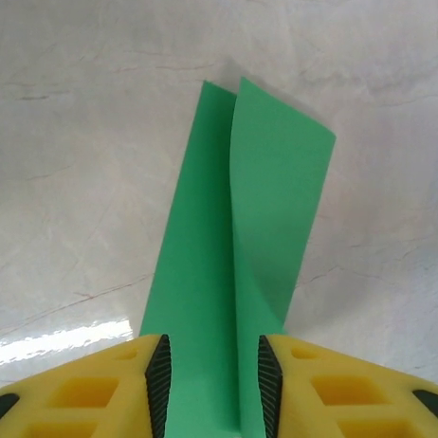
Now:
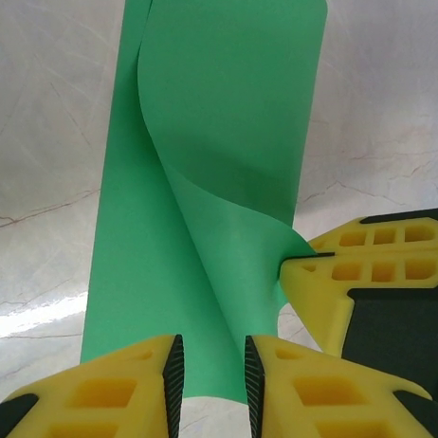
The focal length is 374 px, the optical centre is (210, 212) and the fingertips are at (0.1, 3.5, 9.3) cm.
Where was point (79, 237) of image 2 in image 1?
[133, 310]
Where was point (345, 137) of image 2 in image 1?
[346, 229]
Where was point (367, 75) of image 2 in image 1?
[367, 179]
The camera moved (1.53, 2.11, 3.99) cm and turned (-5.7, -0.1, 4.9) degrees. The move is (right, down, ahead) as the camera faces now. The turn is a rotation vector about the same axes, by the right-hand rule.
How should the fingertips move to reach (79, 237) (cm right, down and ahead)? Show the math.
In image 1: (133, 310)
Lens distortion: small
With the camera's turn undone = (133, 310) rotated by (5.7, 0.1, -4.9) degrees = (142, 277)
Disparity in x = 142 - 79 = 63 px
Pixels from centre = 142 - 210 = -68 px
Depth = (focal length × move right - pixels from centre × move ahead) / disparity = (374 × 1.53 - (-68) × 3.99) / 63 = (572.22 - (-271.32)) / 63 = 843.54 / 63 = 13.4 cm
Right of the camera = (x - centre x) × depth / focal length = (79 - 210) × 13.4 / 374 = -4.7 cm
Down from the camera = (y - centre y) × depth / focal length = (237 - 212) × 13.4 / 374 = 0.9 cm
Offset = (right, down, depth) - fingertips = (-4.7, 0.9, 13.4) - (0.1, 3.5, 9.3) = (-4.8, -2.6, 4.1) cm
Would the fingertips close on that exact spot? no
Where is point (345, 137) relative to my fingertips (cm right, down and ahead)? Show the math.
In image 1: (346, 229)
Lens distortion: small
With the camera's turn undone = (346, 229) rotated by (5.7, 0.1, -4.9) degrees = (346, 180)
Disparity in y = 180 - 137 = 43 px
Pixels from centre = 180 - 212 = -32 px
Depth = (focal length × move down - pixels from centre × move ahead) / disparity = (374 × 2.11 - (-32) × 3.99) / 43 = (789.14 - (-127.68)) / 43 = 916.82 / 43 = 21.3 cm
Right of the camera = (x - centre x) × depth / focal length = (345 - 210) × 21.3 / 374 = 7.7 cm
Down from the camera = (y - centre y) × depth / focal length = (137 - 212) × 21.3 / 374 = -4.3 cm
Offset = (right, down, depth) - fingertips = (7.7, -4.3, 21.3) - (0.1, 3.5, 9.3) = (7.6, -7.8, 12.0) cm
Would the fingertips close on that exact spot? no
